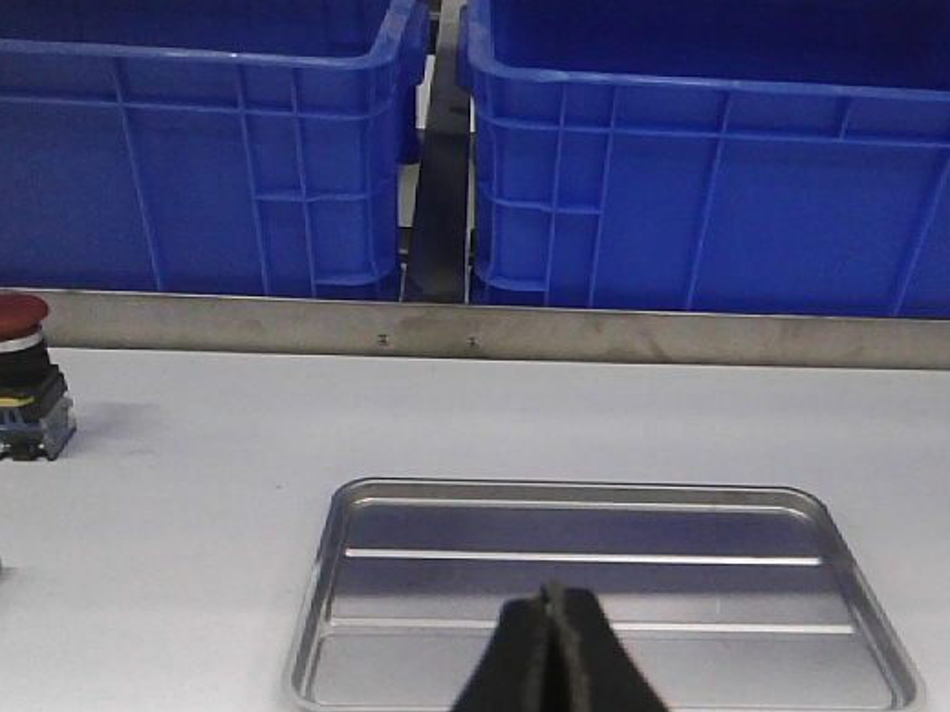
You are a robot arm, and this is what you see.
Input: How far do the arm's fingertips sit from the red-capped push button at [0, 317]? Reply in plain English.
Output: Looks like 40.5 centimeters.
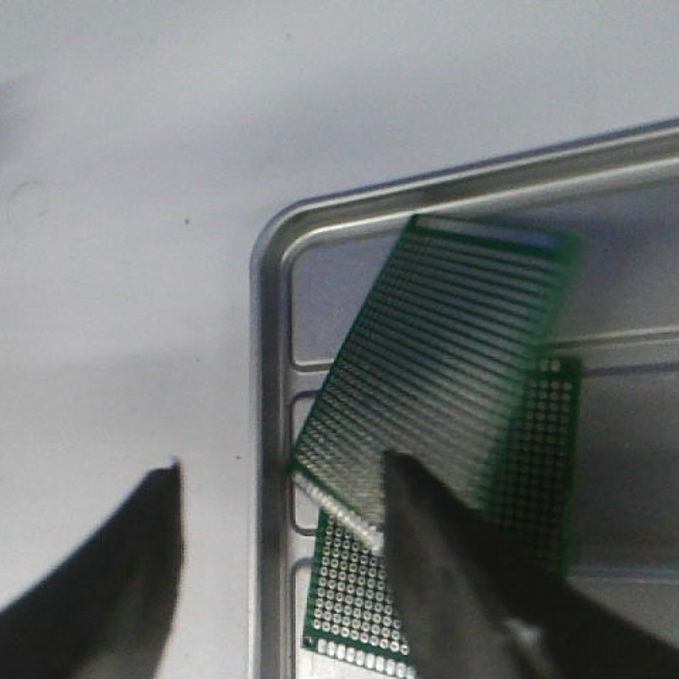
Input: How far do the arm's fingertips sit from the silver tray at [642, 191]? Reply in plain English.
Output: Looks like 12.3 centimeters.
